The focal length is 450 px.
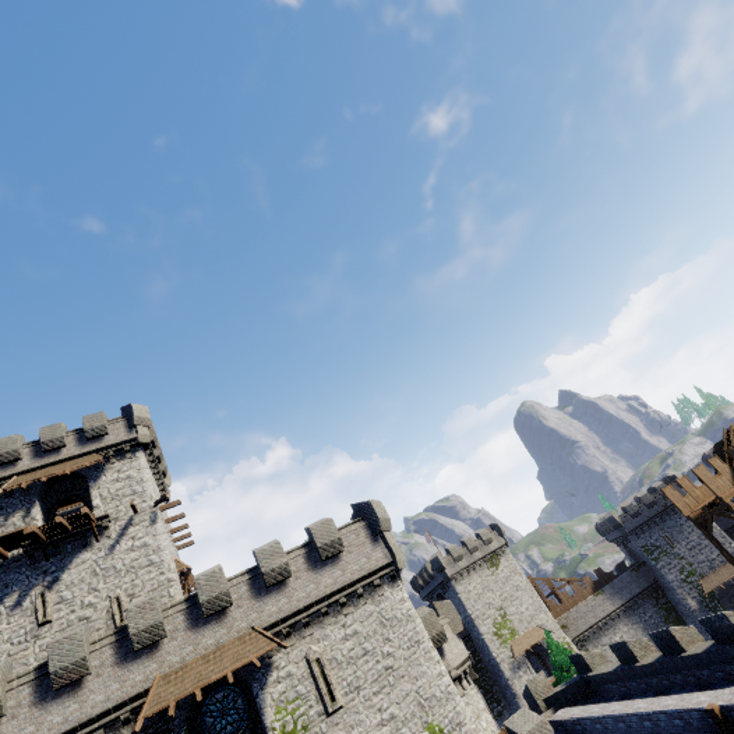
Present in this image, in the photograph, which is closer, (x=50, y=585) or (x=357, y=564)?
(x=357, y=564)

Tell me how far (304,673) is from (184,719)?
517cm

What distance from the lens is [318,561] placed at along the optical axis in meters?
23.3

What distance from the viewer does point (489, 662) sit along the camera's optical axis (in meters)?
52.2

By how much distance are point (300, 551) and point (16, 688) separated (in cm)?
1251

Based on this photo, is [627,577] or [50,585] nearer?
[50,585]

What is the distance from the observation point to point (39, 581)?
25462mm

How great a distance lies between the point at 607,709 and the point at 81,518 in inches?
1134

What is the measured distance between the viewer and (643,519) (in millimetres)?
60254

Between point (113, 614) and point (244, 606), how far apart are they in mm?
9367

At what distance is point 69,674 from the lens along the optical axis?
18.3 metres

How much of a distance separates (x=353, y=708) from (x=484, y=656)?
40.6 meters

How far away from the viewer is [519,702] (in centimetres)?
4870

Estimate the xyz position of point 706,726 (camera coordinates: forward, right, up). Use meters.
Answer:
(13.50, 10.33, -10.96)

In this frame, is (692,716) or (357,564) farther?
(357,564)

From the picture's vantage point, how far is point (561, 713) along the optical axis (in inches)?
805

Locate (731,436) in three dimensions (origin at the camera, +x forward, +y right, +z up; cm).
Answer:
(3491, 2853, -549)

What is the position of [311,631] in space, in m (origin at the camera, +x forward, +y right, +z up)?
(21.45, -2.68, -12.82)

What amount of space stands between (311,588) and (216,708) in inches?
245

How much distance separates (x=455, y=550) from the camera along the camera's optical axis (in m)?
57.3

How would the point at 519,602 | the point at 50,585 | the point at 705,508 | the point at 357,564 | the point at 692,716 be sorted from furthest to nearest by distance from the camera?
the point at 519,602, the point at 705,508, the point at 50,585, the point at 357,564, the point at 692,716

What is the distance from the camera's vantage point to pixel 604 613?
57093mm

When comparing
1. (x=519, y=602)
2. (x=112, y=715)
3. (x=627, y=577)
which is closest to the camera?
(x=112, y=715)
